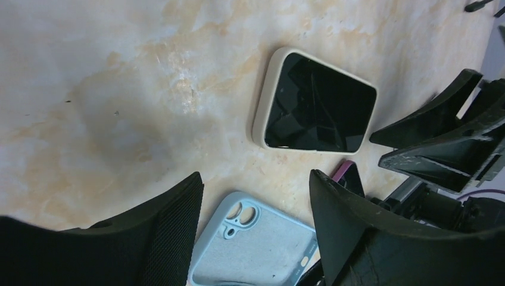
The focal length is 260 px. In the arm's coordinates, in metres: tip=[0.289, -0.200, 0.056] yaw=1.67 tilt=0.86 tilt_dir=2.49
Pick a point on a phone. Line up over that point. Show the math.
Phone: pixel (316, 105)
Where the gripper would land: (221, 158)
Error right in the picture: about 0.082 m
Error up in the picture: about 0.031 m
Picture right, in the arm's axes = (cos(yaw), sin(yaw)) = (cos(1.67), sin(1.67)) = (-0.099, 0.995)
Picture up, in the arm's axes = (-sin(yaw), cos(yaw)) = (-0.995, -0.099)
Move = error right * picture right + error up * picture up = 0.082 * (-0.099, 0.995) + 0.031 * (-0.995, -0.099) = (-0.039, 0.079) m
Goal = tip + move = (0.289, -0.200) + (-0.039, 0.079) = (0.250, -0.121) m
Length of the move = sqrt((-0.039)^2 + 0.079^2) = 0.088 m
Lined up before moving (within 0.02 m)? 0.088 >= 0.02, so no
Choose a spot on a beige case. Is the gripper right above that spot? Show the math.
Beige case: pixel (279, 56)
Where the gripper would land: (221, 158)
Error right in the picture: about 0.042 m
Error up in the picture: about 0.068 m
Picture right, in the arm's axes = (cos(yaw), sin(yaw)) = (cos(1.67), sin(1.67)) = (-0.099, 0.995)
Picture up, in the arm's axes = (-sin(yaw), cos(yaw)) = (-0.995, -0.099)
Move = error right * picture right + error up * picture up = 0.042 * (-0.099, 0.995) + 0.068 * (-0.995, -0.099) = (-0.072, 0.035) m
Goal = tip + move = (0.289, -0.200) + (-0.072, 0.035) = (0.217, -0.165) m
Length of the move = sqrt((-0.072)^2 + 0.035^2) = 0.080 m
Lined up (within 0.02 m)? 0.080 >= 0.02, so no
